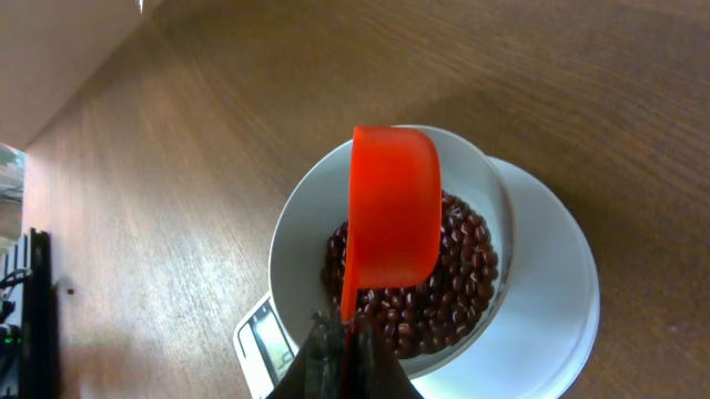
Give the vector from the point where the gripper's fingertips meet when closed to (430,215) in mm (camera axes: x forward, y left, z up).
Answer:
(10, -23, 30)

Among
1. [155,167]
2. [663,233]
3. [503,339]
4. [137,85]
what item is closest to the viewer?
[503,339]

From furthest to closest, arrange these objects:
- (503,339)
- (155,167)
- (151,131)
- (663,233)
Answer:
(151,131), (155,167), (663,233), (503,339)

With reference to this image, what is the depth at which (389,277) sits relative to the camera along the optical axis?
4.14 inches

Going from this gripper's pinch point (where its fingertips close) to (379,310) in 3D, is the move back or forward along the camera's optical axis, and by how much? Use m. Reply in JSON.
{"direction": "forward", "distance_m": 0.088}

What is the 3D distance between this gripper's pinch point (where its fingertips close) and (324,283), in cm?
11.0

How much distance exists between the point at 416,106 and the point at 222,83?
28.9 centimetres

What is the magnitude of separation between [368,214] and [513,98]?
0.690ft

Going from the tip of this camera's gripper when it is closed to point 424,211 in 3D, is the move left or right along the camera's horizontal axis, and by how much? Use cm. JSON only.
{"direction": "right", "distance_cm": 2.1}

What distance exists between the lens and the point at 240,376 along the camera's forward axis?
266 mm

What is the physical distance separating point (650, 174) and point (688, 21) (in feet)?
0.367

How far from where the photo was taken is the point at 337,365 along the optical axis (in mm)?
72

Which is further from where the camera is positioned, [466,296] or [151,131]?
[151,131]

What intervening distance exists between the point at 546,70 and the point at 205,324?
33.4 cm

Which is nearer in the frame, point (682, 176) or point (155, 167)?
point (682, 176)

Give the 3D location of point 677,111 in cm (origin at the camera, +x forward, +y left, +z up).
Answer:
(20.7, -18.9, 5.1)

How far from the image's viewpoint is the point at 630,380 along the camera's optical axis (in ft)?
0.549

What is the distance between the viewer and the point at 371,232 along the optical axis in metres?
0.101

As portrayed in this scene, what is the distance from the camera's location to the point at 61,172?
594 mm

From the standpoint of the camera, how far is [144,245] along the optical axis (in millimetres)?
393

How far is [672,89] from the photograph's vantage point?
0.700 feet

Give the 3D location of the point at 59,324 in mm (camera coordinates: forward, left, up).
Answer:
(407, 334, -143)

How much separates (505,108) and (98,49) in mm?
811

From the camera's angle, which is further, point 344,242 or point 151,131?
point 151,131

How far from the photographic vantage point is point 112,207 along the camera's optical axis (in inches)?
18.23

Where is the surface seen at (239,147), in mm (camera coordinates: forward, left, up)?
(390, 122, 55)

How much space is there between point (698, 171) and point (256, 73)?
1.362ft
